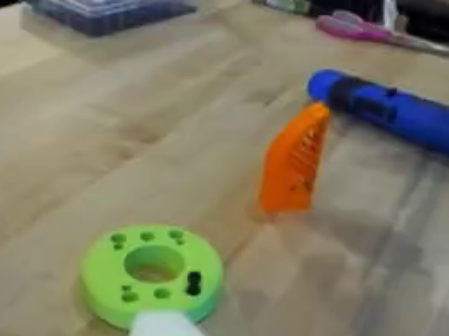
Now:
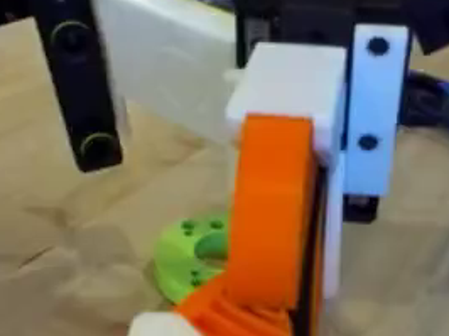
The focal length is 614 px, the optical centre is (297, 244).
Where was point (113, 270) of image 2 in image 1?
[39, 289]
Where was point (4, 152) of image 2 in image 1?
out of view
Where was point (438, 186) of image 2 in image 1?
[371, 188]
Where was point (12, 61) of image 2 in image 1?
out of view
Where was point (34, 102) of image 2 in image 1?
out of view
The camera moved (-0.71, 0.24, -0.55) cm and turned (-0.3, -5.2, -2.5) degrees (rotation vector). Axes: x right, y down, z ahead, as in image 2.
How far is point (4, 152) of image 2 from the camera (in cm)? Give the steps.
Same point in image 1: out of view, so can't triangulate
Depth by eye ≈ 49.2 cm
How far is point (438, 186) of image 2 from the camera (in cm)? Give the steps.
Same point in image 1: (371, 188)
Lens distortion: small
Without the rotation = (371, 188) rotated by (0.3, 5.2, 2.5) degrees = (431, 188)
Parallax in x = 431 - 438 = -7 px, too small to triangulate
Depth by eye ≈ 54.7 cm
